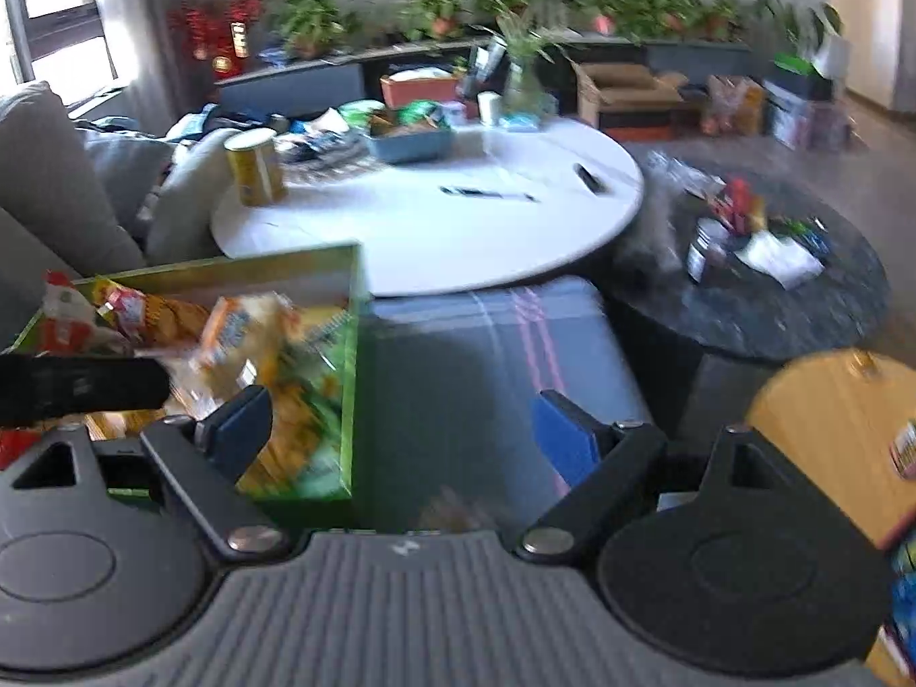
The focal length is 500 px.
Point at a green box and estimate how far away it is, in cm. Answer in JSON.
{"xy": [323, 275], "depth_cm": 34.1}
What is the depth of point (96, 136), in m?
0.636
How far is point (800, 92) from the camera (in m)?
1.526
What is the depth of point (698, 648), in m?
0.032
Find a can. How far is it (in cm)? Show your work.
Location: (253, 156)
Opposite edges: (234, 174), (279, 161)
Span in pixels = √((279 - 234)² + (174 - 161)²) = 47 px
Real span ≈ 7.4 cm
Depth = focal length · real span / span in pixels = 500 · 7.4 / 47 = 78.7 cm
